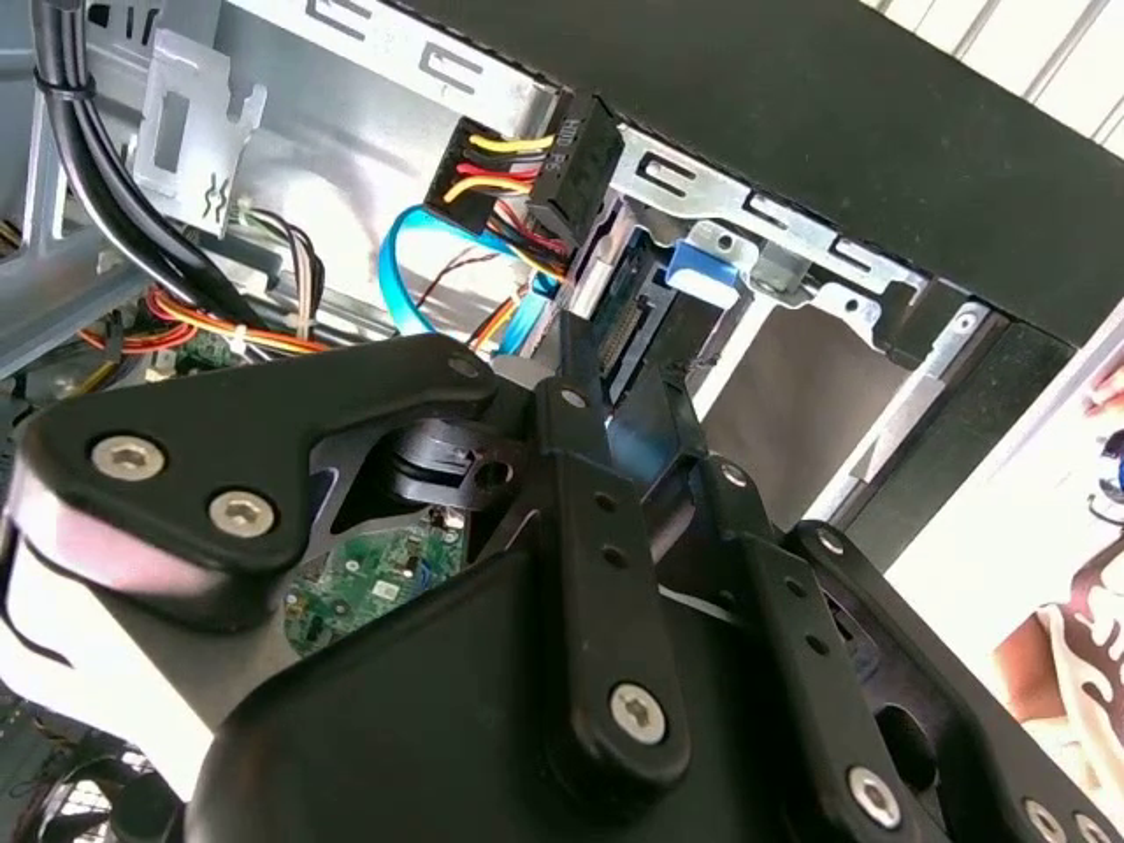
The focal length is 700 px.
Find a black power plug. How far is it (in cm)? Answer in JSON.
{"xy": [566, 162], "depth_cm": 12.5}
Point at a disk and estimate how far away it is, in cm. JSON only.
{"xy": [627, 308], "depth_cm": 17.7}
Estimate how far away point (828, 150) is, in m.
0.136
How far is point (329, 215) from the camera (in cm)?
31.1
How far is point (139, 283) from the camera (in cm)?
27.2
